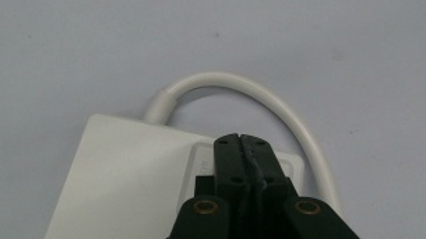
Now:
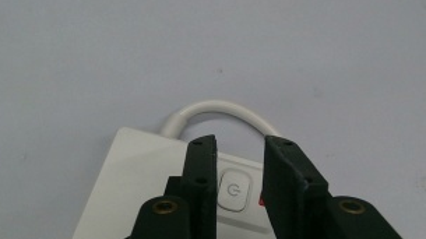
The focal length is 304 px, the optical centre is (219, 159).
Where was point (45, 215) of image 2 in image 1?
[17, 224]
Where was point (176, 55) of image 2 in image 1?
[163, 19]
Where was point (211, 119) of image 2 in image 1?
[208, 96]
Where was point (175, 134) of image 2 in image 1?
[162, 119]
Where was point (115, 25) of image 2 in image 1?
out of view
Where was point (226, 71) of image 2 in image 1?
[224, 36]
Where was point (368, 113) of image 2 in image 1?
[400, 77]
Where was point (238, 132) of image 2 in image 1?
[241, 109]
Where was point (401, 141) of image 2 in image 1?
out of view
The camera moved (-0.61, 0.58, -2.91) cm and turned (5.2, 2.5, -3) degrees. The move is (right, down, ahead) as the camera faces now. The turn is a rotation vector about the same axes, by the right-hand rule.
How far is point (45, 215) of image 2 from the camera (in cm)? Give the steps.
In image 1: (17, 224)
Lens distortion: small
Corrected for the turn = (17, 224) rotated by (-5.2, -2.5, 3) degrees = (-12, 244)
Parallax in x = -12 - 45 = -57 px
Pixels from centre = -12 - 219 = -231 px
Depth = (focal length × move right - pixels from centre × move ahead) / parallax = (304 × (-0.61) - (-231) × (-2.91)) / (-57) = (-185.44 - 672.21) / (-57) = -857.65 / (-57) = 15.0 cm
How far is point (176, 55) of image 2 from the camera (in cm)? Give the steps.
In image 1: (163, 19)
Lens distortion: small
Corrected for the turn = (163, 19) rotated by (-5.2, -2.5, 3) degrees = (158, 47)
Parallax in x = 158 - 176 = -18 px
Pixels from centre = 158 - 219 = -61 px
Depth = (focal length × move right - pixels from centre × move ahead) / parallax = (304 × (-0.61) - (-61) × (-2.91)) / (-18) = (-185.44 - 177.51) / (-18) = -362.95 / (-18) = 20.2 cm
